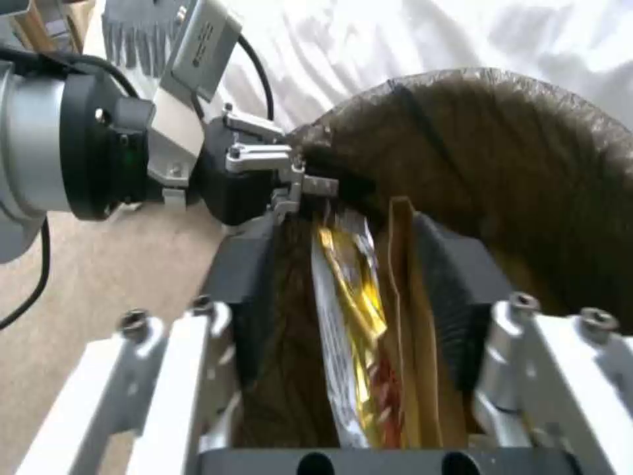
Comparing how far the spot at [142, 282] and the spot at [442, 49] are from the camera, the nearer is the spot at [442, 49].
Of the spot at [79, 249] and the spot at [318, 57], nearest the camera position is the spot at [318, 57].
Comparing how far the spot at [120, 258] and the spot at [376, 71] are from the camera, the farther is the spot at [120, 258].
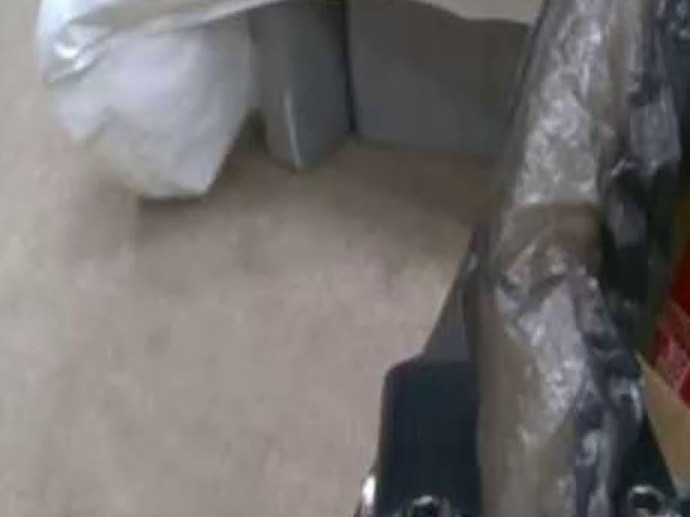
Comparing how far the spot at [126, 212] and the spot at [81, 53] are from the camera, the nearer is the spot at [81, 53].
Of the spot at [59, 243] and the spot at [17, 8], nearest the camera position is the spot at [59, 243].
